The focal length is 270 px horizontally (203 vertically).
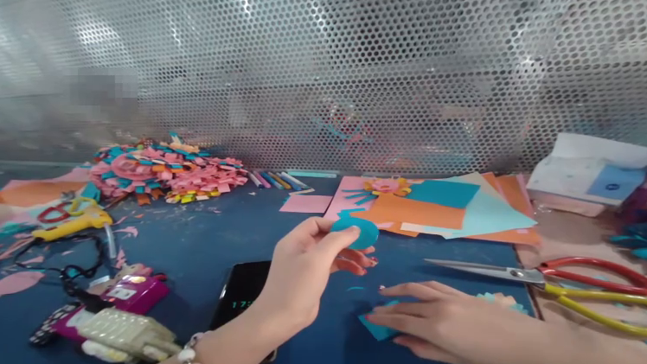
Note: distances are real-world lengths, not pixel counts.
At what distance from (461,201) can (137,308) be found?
502 mm

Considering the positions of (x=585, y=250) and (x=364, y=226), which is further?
(x=585, y=250)

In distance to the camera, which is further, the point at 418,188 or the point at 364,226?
the point at 418,188

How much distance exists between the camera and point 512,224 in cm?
38.5

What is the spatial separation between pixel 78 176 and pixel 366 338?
1009 millimetres

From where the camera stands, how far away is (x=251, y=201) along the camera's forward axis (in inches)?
22.07

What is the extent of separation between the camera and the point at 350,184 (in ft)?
1.854

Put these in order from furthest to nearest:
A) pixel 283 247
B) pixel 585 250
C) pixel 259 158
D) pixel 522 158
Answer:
pixel 259 158 → pixel 522 158 → pixel 585 250 → pixel 283 247

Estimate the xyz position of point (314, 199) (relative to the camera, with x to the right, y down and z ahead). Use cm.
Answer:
(-1.7, 4.8, 53.9)

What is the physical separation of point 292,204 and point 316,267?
1.151ft

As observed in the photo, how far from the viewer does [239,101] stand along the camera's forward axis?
3.459ft

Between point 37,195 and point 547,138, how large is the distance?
1.140 m

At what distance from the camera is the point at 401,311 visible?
0.217 meters

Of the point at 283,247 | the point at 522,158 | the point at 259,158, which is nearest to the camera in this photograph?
the point at 283,247

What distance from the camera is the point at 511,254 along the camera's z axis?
0.333 m

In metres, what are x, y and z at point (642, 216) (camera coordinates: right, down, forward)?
(0.452, 0.064, 0.368)

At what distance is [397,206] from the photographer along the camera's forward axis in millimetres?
468

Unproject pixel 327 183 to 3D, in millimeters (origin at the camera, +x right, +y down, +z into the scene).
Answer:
(9, 6, 605)

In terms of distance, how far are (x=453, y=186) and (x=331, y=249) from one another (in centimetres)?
41.3

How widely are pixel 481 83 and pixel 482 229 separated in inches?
15.55

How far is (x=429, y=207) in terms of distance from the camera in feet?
1.493

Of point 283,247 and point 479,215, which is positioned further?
point 479,215

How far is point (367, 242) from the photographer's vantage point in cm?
21.1
